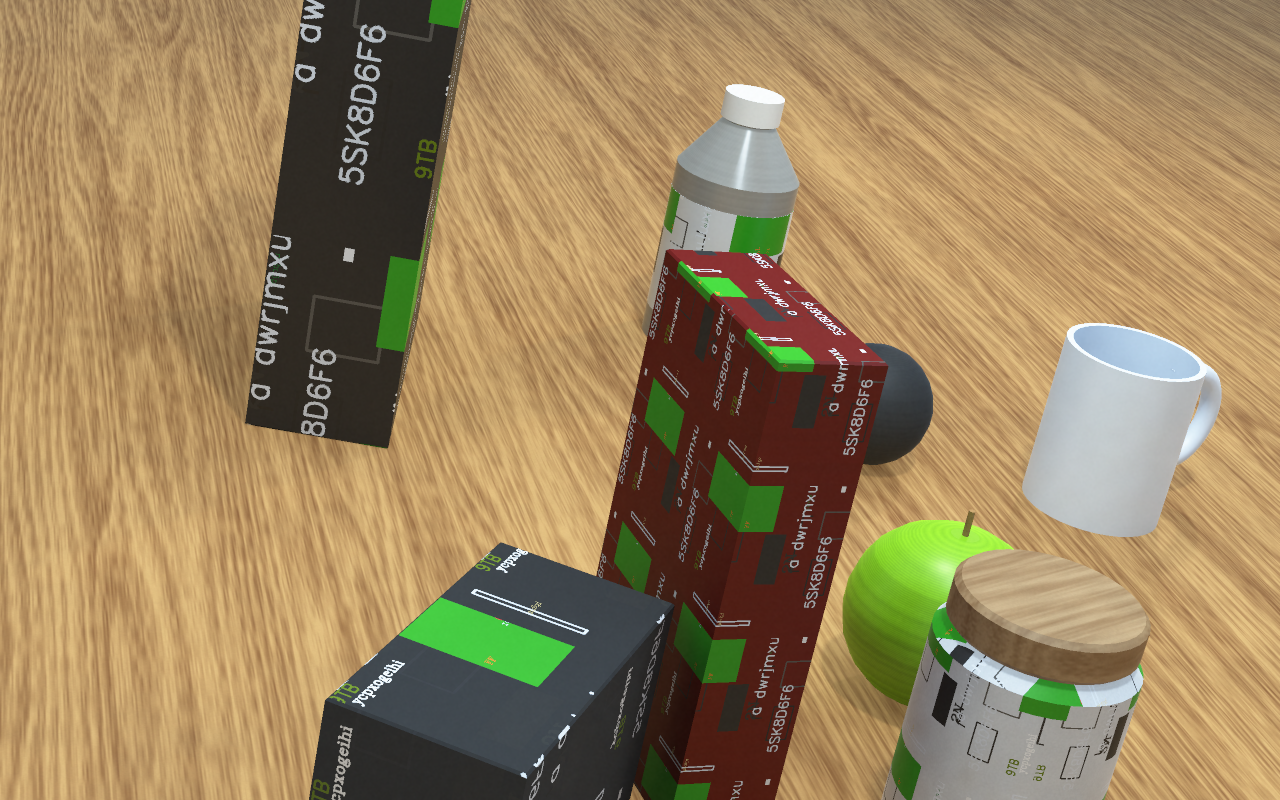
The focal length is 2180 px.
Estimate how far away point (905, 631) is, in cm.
78.5
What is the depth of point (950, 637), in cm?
70.4
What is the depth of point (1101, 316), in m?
1.292
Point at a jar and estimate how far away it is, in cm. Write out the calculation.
Location: (1022, 684)
Edge pixels: (920, 664), (1129, 723)
Apparent size = √((1129 − 920)² + (723 − 664)²) = 217 px
Real size ≈ 6.9 cm
Depth = focal length × real size ÷ apparent size = 2180 × 6.9 ÷ 217 = 69.3 cm
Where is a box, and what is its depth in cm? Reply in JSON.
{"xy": [736, 510], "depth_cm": 66.9}
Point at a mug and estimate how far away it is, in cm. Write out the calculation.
Location: (1118, 428)
Edge pixels: (1095, 532), (1153, 335)
Apparent size = √((1153 − 1095)² + (532 − 335)²) = 205 px
Real size ≈ 10.1 cm
Depth = focal length × real size ÷ apparent size = 2180 × 10.1 ÷ 205 = 107.4 cm
